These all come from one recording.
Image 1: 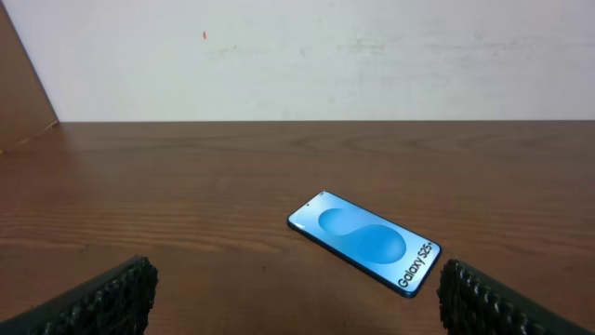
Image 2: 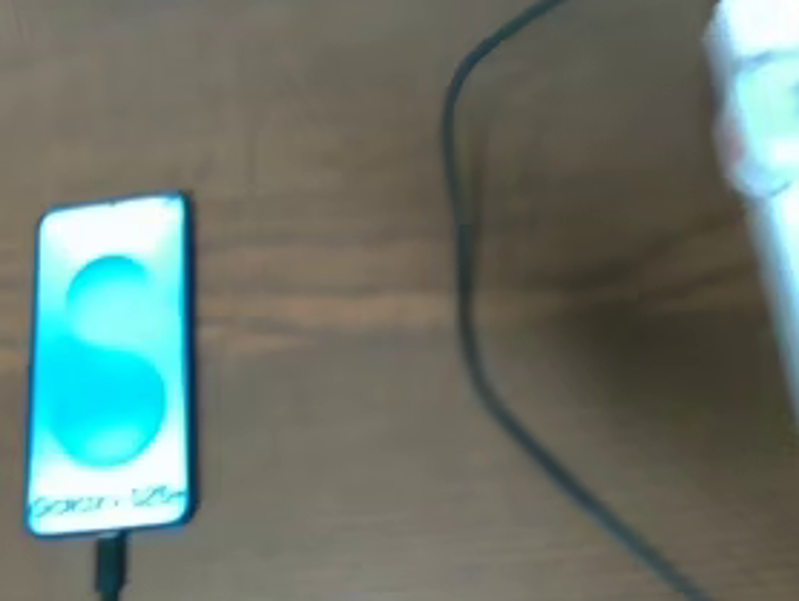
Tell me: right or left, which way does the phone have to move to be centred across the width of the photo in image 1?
left
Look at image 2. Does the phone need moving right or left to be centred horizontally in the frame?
right
